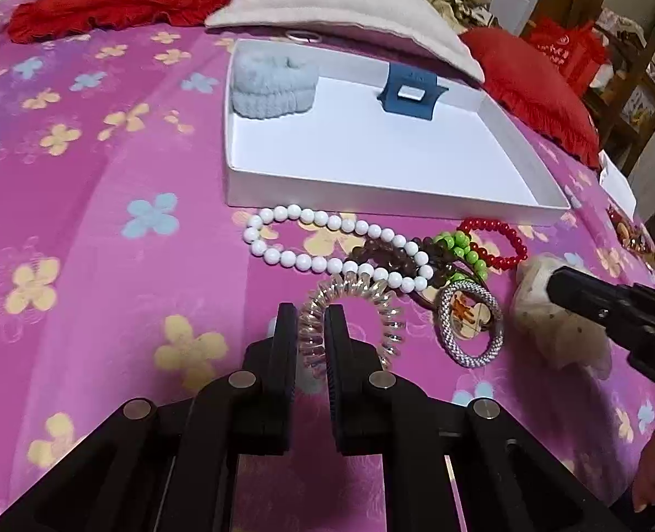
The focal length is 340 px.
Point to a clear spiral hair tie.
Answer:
(351, 310)

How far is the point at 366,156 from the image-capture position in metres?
0.28

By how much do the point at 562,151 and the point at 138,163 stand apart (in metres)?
0.63

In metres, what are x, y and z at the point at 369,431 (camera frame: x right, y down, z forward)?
(0.010, 0.036, 0.068)

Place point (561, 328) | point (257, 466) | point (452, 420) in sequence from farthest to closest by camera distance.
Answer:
point (561, 328)
point (257, 466)
point (452, 420)

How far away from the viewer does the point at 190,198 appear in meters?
0.21

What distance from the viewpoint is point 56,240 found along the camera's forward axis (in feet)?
0.53

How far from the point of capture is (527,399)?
198mm

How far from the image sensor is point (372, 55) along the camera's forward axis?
16.87 inches

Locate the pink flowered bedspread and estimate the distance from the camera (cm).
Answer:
[37, 216], 16.2 cm

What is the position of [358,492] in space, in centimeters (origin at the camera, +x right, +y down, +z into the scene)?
(1.7, 11.5, 14.4)

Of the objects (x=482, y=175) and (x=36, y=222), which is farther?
(x=482, y=175)

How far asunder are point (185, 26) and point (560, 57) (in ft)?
4.20

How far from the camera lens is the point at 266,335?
176 millimetres

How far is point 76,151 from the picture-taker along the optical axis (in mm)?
197

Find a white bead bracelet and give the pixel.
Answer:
(329, 250)

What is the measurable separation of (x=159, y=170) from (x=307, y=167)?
0.11 m

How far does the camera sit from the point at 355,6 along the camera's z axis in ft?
1.21

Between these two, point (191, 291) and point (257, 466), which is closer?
point (257, 466)

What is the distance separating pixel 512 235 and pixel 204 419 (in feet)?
0.97
